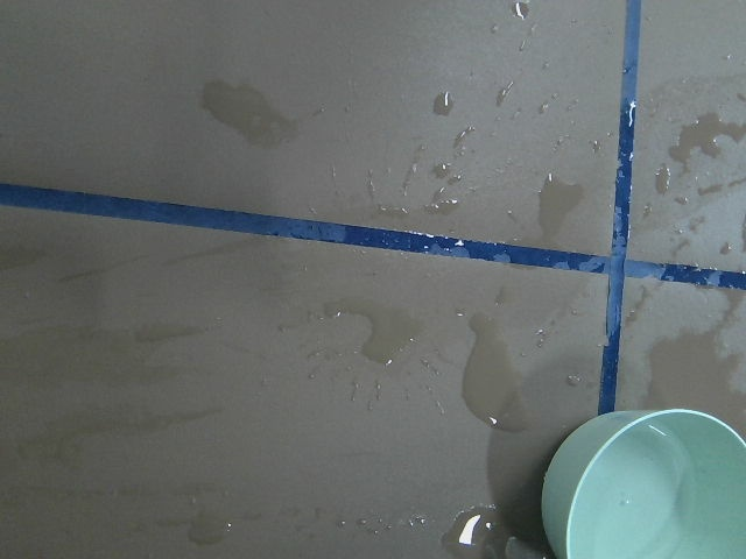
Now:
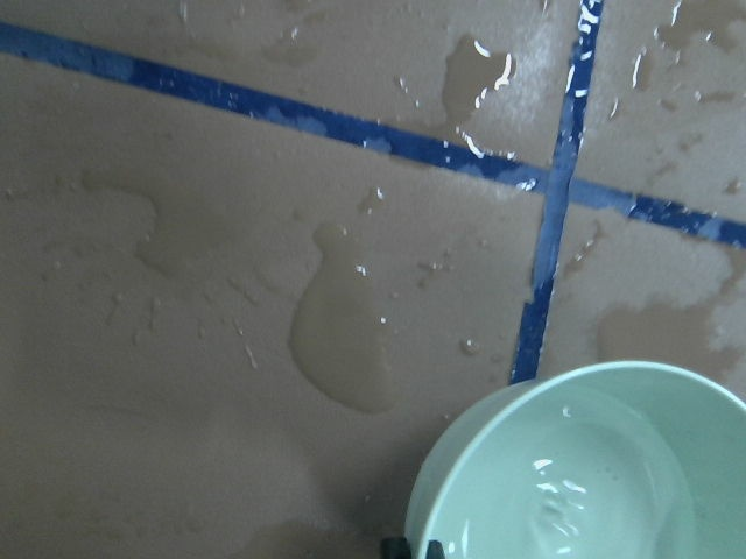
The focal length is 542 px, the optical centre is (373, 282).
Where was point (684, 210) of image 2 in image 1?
[696, 269]
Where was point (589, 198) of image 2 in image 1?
[636, 271]
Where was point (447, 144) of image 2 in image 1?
[545, 251]
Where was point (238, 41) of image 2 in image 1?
[408, 203]
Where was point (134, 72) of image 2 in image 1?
[346, 235]
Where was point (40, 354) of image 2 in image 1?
[315, 426]
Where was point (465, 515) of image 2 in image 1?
[585, 489]
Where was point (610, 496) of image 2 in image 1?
[669, 464]
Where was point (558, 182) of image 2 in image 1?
[617, 264]
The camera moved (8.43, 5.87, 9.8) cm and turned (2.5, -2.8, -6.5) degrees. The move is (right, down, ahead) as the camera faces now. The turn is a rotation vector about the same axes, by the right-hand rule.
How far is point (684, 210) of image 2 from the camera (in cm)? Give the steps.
In image 1: (696, 269)
Lens distortion: small
Without the rotation = (696, 269) rotated by (-2.5, 2.8, 6.5) degrees = (731, 332)
Disparity in y = 332 - 210 = 122 px
Pixels from centre = 332 - 282 = 50 px
Depth = (focal length * move down - pixels from centre * move ahead) / disparity = (542 * 5.87 - 50 * 9.8) / 122 = (3181.54 - 490) / 122 = 2691.54 / 122 = 22.1 cm
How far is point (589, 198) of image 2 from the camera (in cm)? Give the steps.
In image 1: (636, 271)
Lens distortion: small
Without the rotation = (636, 271) rotated by (-2.5, 2.8, 6.5) degrees = (668, 327)
Disparity in y = 327 - 198 = 129 px
Pixels from centre = 327 - 282 = 45 px
Depth = (focal length * move down - pixels from centre * move ahead) / disparity = (542 * 5.87 - 45 * 9.8) / 129 = (3181.54 - 441) / 129 = 2740.54 / 129 = 21.2 cm
